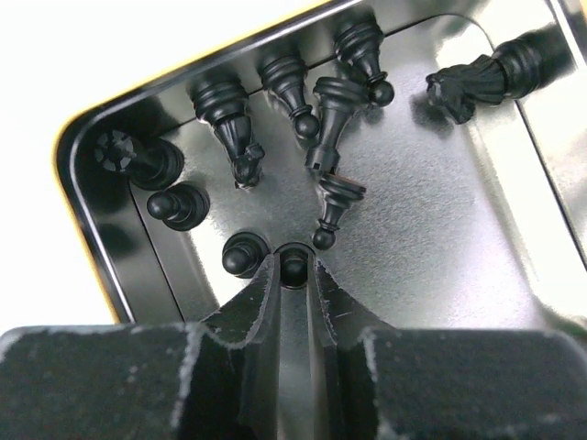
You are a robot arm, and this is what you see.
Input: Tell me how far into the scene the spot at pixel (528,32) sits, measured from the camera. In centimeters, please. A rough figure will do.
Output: About 14cm.
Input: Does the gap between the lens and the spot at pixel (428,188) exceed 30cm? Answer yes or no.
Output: No.
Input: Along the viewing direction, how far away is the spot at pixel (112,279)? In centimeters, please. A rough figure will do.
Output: About 12cm.
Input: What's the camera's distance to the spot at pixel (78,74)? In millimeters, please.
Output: About 159mm.
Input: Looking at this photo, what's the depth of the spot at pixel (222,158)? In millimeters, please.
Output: About 167mm.
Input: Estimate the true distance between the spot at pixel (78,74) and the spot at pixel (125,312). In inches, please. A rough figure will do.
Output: About 4in.
